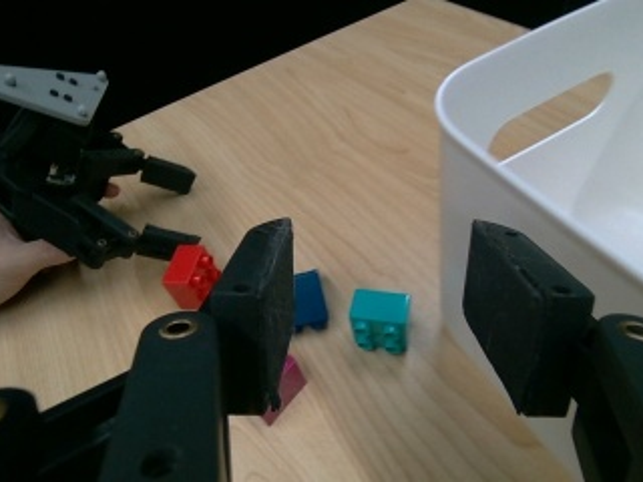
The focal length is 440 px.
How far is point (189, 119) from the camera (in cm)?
46.2
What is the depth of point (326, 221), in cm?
33.2
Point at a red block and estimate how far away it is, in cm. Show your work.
Position in the image: (191, 274)
Edges: (175, 299), (205, 249)
Size in the image = √((205 − 175)² + (299 − 249)²) = 58 px
Physical size ≈ 3.7 cm
Depth = focal length × physical size ÷ size in the image = 440 × 3.7 ÷ 58 = 28.1 cm
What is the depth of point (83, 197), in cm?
28.5
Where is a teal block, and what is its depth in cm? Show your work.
Position in the image: (378, 320)
Edges: (351, 319), (407, 323)
Size in the image = √((407 − 351)² + (323 − 319)²) = 56 px
Physical size ≈ 3.0 cm
Depth = focal length × physical size ÷ size in the image = 440 × 3.0 ÷ 56 = 23.6 cm
